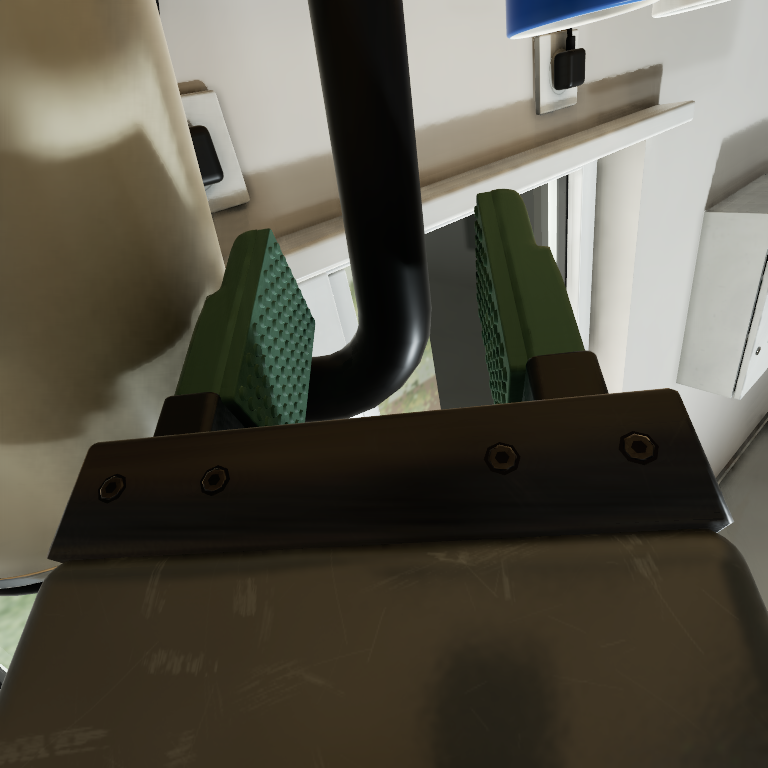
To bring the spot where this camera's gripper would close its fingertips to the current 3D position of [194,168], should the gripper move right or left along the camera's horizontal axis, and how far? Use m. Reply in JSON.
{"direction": "left", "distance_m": 0.058}

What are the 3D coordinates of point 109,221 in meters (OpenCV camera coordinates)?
(-0.064, -0.038, 0.105)

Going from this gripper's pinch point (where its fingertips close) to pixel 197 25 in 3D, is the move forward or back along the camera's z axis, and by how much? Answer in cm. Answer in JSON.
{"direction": "forward", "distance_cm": 21.4}

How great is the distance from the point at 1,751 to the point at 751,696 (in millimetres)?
83

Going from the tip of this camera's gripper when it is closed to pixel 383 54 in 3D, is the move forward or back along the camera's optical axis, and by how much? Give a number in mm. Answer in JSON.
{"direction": "back", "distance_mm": 24}

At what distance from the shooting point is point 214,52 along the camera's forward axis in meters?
0.353

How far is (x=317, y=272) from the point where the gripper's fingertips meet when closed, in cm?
28.7

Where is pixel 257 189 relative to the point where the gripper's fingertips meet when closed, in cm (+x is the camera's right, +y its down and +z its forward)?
(-11.3, -14.1, 27.7)

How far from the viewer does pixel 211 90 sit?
35.2 cm

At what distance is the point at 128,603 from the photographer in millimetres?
61

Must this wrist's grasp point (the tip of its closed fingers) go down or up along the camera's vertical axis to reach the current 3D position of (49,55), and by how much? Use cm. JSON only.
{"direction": "up", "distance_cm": 3.2}

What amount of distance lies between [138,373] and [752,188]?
1445 mm

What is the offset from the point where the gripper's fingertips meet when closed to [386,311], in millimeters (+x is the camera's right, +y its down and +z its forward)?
(1, 11, 7)

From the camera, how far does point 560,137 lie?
2.094 ft

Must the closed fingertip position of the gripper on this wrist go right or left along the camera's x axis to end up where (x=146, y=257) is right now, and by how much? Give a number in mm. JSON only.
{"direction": "left", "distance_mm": 61}

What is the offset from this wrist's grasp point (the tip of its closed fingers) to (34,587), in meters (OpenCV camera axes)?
(-0.103, 0.093, 0.006)

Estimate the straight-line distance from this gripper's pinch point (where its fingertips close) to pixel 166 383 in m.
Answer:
0.070

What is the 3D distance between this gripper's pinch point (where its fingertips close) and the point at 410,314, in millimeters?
17

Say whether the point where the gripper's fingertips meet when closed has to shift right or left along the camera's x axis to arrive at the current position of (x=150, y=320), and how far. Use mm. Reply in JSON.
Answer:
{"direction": "left", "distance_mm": 62}

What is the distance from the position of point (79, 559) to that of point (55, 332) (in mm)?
59
